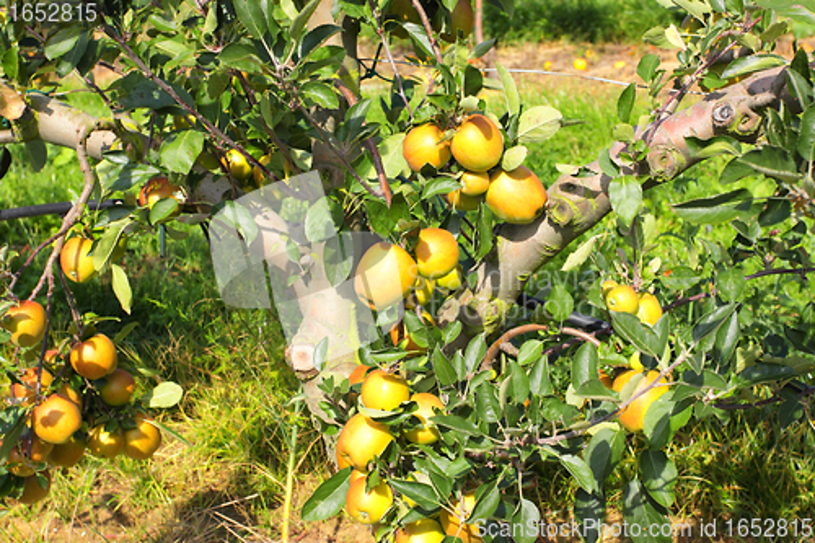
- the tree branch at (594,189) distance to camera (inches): 48.7
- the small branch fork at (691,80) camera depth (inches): 46.0
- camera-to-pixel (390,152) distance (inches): 49.7
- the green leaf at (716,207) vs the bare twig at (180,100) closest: green leaf
